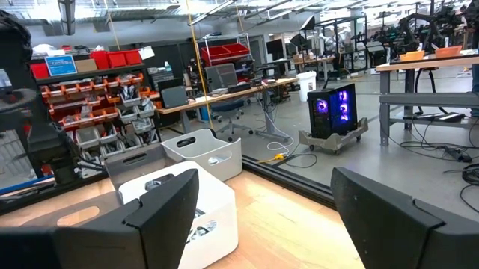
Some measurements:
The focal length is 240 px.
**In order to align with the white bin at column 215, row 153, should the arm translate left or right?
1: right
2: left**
2: left

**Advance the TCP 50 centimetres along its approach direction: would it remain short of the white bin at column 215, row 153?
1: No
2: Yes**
1: No

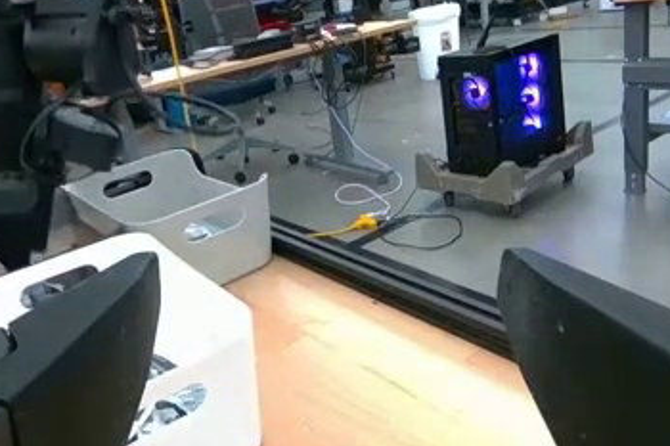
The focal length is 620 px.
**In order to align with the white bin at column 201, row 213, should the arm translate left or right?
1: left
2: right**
1: left

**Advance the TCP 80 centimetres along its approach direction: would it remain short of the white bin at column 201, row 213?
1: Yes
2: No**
2: No

